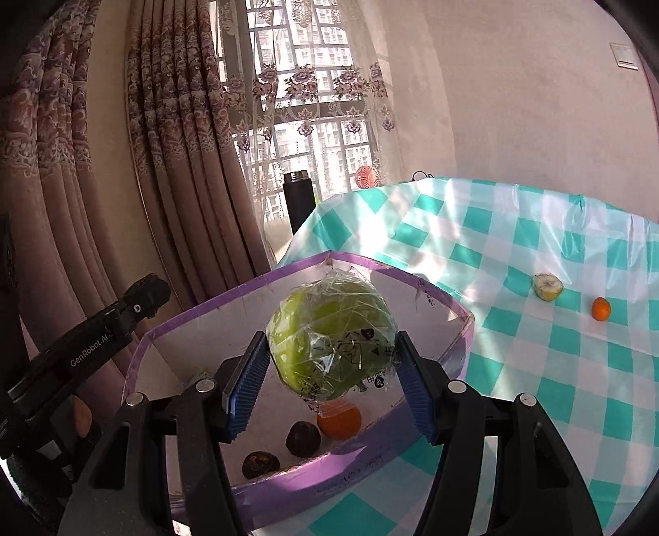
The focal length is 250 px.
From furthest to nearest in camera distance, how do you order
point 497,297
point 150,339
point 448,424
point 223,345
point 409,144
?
point 409,144
point 497,297
point 223,345
point 150,339
point 448,424

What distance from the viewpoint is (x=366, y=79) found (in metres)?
0.942

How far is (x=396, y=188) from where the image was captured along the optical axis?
19.42 inches

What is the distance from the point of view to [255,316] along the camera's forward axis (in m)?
0.360

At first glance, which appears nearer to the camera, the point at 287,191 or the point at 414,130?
the point at 287,191

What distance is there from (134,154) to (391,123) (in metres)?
1.080

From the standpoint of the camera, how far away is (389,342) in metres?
0.099

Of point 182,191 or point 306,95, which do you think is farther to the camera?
point 306,95

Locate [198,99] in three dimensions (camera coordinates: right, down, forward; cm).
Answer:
(-42.2, -55.0, 58.1)

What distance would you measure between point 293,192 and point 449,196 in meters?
0.350

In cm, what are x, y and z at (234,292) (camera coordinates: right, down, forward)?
(-13.5, 2.6, 33.6)

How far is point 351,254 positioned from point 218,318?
0.206 m

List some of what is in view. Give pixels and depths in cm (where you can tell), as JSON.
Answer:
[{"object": "cut yellow-green fruit", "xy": [546, 287], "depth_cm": 31.8}, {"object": "small orange", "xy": [600, 307]}, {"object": "green checked tablecloth", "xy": [535, 230], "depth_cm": 37.6}]

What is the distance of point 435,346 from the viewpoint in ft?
0.842

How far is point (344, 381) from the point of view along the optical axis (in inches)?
3.58

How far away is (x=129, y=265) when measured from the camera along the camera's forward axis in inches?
19.48

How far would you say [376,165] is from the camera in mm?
1300

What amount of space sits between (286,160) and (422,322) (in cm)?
115.7
